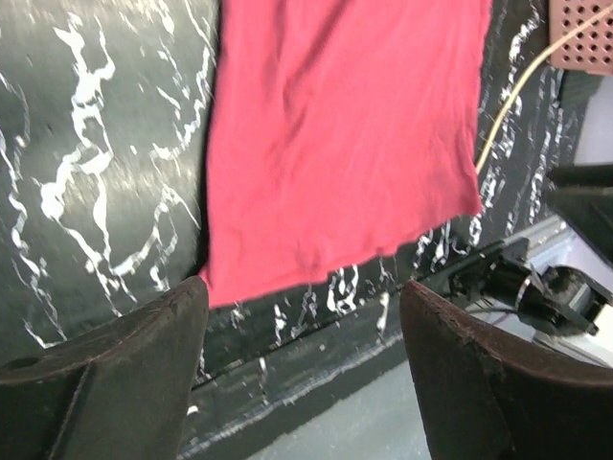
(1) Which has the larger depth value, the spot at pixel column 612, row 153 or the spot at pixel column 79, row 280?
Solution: the spot at pixel column 612, row 153
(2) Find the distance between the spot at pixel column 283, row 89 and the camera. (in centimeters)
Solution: 31.7 centimeters
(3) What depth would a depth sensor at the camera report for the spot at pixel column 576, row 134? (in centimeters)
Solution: 65.9 centimeters
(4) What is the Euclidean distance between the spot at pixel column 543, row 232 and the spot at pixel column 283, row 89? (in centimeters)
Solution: 58.9 centimeters
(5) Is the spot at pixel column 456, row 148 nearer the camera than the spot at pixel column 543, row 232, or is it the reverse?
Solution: the spot at pixel column 456, row 148
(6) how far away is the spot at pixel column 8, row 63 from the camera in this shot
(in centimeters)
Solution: 21.8 centimeters
